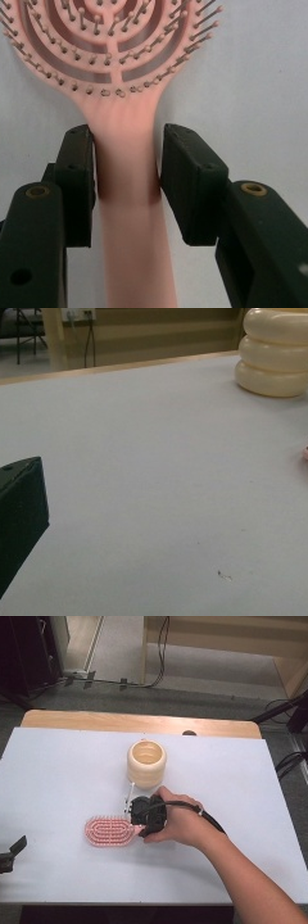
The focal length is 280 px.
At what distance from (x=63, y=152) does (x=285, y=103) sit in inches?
3.86

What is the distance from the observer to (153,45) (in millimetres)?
85

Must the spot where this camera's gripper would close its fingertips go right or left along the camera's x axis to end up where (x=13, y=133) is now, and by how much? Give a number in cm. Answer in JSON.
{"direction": "left", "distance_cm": 4.7}

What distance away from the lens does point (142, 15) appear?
0.08 metres

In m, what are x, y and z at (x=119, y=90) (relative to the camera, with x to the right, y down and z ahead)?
(-0.011, -0.019, 0.085)

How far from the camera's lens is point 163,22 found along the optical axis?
3.34 inches

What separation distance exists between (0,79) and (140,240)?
80mm

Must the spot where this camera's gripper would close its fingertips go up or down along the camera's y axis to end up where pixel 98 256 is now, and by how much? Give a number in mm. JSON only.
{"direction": "down", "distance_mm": 39}

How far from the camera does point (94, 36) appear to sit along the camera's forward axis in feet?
0.27

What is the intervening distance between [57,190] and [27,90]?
0.183ft

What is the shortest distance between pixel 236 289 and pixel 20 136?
0.296 ft

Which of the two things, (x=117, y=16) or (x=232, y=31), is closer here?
(x=117, y=16)

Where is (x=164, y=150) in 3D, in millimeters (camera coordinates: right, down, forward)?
(3, -1, 96)

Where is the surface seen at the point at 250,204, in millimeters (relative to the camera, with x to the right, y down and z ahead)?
(22, 12, 69)

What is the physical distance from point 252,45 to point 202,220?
8.0cm

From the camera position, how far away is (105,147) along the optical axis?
8.9 cm

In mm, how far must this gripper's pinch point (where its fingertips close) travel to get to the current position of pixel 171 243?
41

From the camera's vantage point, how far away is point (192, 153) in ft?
0.26

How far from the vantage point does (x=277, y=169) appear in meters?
0.13

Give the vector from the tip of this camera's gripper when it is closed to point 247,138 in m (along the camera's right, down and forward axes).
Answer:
(0.049, -0.013, 0.015)

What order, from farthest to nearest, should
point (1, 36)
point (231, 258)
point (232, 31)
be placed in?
1. point (232, 31)
2. point (1, 36)
3. point (231, 258)

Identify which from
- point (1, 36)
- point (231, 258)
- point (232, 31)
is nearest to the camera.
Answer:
point (231, 258)

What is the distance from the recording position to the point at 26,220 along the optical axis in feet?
0.19

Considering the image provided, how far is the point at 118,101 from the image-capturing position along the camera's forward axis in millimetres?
85

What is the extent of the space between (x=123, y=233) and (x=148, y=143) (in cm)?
3.1

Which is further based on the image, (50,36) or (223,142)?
(223,142)

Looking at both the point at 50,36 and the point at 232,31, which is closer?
the point at 50,36
